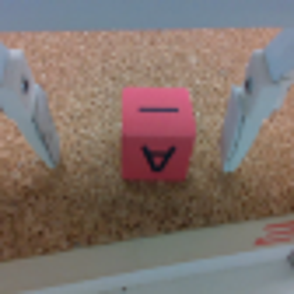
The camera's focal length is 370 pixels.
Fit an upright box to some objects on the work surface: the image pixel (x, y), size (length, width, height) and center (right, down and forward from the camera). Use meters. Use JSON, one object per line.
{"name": "pink cube", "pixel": [159, 134], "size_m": [0.034, 0.033, 0.037], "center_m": [0.004, -0.006, 0.191]}

